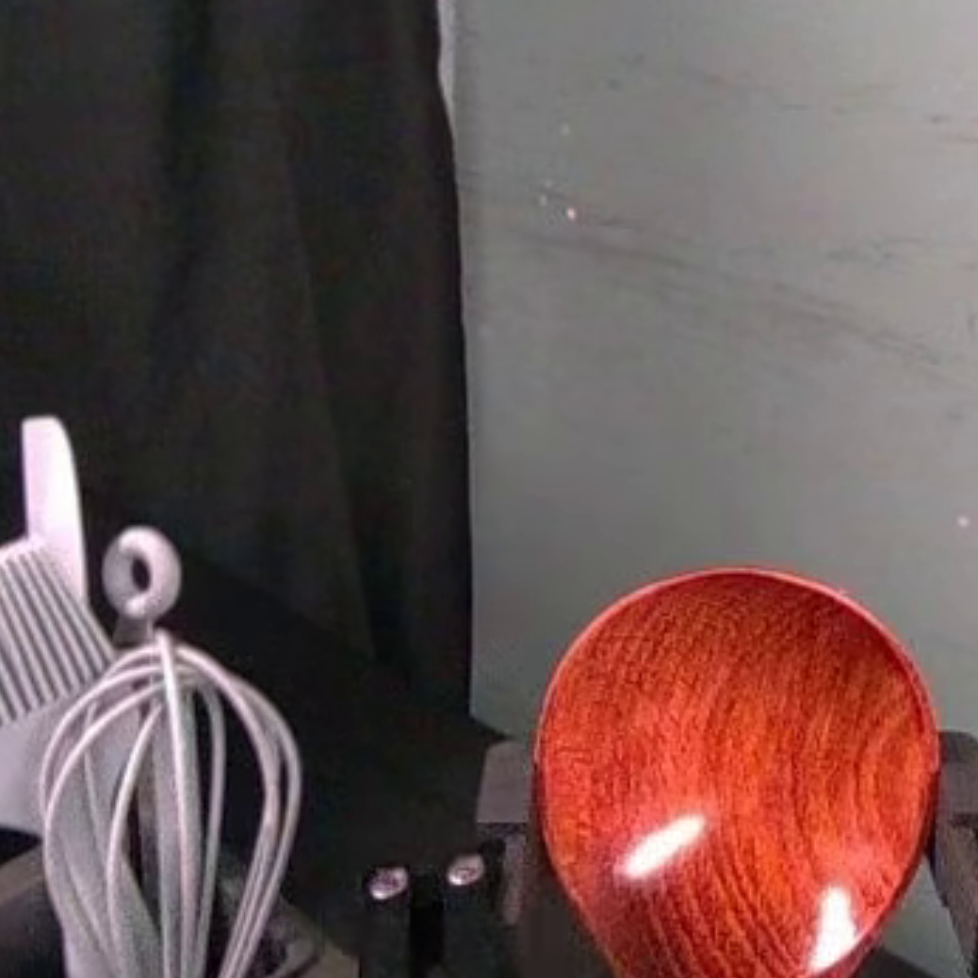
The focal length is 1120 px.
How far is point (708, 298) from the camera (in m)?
0.761
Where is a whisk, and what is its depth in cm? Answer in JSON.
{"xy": [145, 708], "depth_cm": 20.8}
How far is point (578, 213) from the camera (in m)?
0.806
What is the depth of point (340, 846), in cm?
47.5
